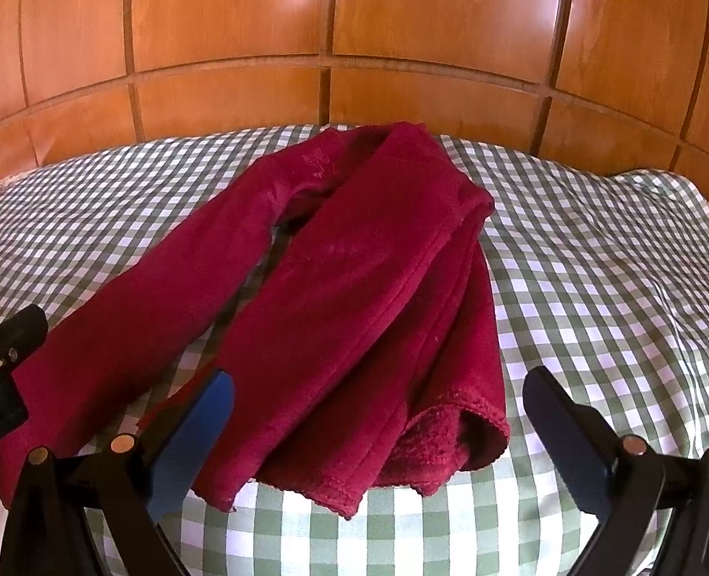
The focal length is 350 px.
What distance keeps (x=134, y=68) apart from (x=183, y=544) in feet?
2.225

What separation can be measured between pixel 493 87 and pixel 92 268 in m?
0.604

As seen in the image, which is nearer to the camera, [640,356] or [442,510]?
[442,510]

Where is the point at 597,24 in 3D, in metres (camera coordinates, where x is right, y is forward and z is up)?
(0.389, 0.341, 0.428)

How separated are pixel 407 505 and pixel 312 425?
7.5 cm

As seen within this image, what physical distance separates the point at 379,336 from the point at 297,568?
13.0 cm

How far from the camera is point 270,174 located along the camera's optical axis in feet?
0.976

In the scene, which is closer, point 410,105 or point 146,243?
point 146,243

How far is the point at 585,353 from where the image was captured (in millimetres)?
230

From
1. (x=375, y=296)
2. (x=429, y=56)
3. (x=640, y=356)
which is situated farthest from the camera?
(x=429, y=56)

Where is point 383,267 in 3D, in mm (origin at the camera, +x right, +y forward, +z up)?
(16, 190, 11)

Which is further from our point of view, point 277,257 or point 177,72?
point 177,72

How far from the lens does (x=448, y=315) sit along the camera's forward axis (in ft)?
0.590

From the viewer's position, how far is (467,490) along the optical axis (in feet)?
0.535

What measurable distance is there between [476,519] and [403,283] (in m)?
0.137

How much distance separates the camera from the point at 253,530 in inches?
5.72

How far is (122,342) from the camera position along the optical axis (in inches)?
7.63

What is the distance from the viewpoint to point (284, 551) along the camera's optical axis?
0.138 m

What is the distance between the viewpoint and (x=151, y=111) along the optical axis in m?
0.503

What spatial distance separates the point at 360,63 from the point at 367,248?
40.5 centimetres

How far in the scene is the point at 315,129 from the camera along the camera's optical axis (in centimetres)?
51.2

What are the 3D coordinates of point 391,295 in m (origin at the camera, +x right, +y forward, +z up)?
(0.019, 0.175, -0.004)

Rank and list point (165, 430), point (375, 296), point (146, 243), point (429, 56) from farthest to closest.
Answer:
point (429, 56)
point (146, 243)
point (375, 296)
point (165, 430)
